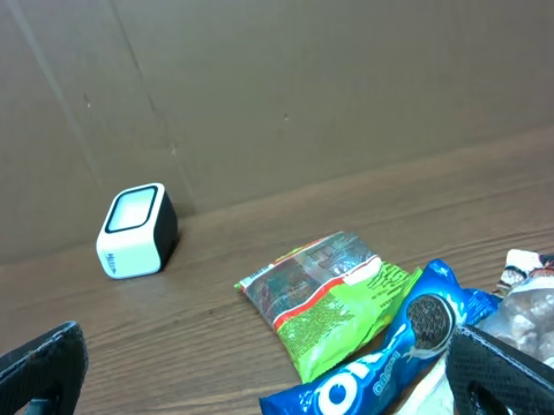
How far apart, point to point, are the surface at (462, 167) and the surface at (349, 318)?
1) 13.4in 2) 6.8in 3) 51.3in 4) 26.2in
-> 1)
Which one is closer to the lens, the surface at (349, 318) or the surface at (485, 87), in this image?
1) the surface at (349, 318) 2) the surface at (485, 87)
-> 1)
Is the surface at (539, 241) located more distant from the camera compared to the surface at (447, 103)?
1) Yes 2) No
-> 2)
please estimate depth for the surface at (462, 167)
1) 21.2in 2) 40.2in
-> 1)
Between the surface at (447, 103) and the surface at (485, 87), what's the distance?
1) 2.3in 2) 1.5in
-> 1)
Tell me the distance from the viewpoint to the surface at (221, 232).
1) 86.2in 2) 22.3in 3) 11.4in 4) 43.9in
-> 2)
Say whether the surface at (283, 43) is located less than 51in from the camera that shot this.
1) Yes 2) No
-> 1)
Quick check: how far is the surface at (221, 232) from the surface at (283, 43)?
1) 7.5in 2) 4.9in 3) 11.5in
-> 3)
